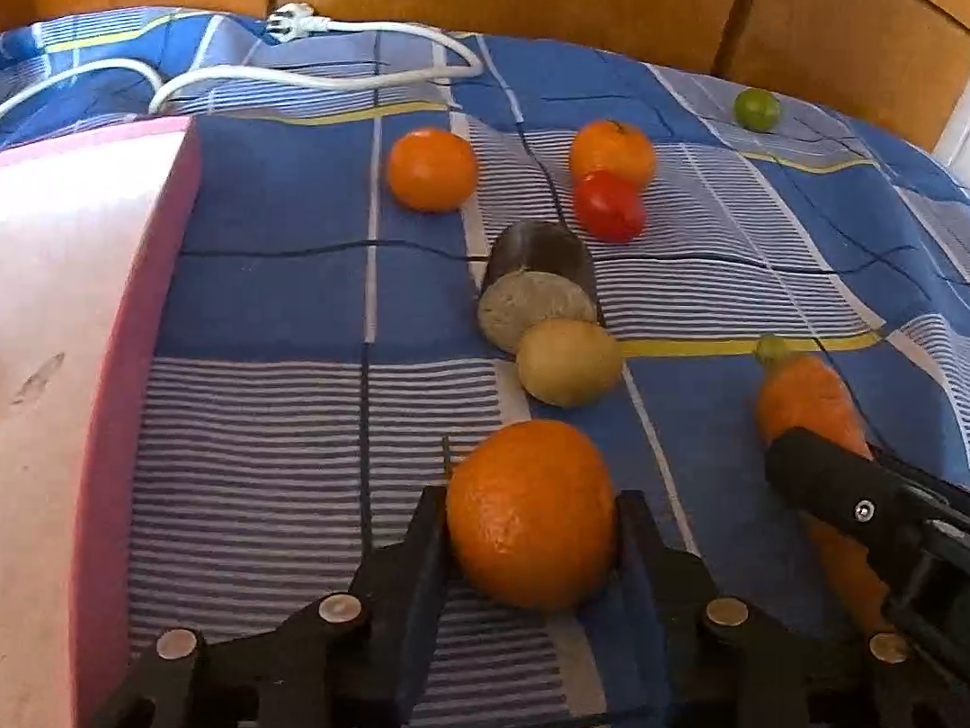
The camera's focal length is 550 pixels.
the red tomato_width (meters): 0.028
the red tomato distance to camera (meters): 0.211
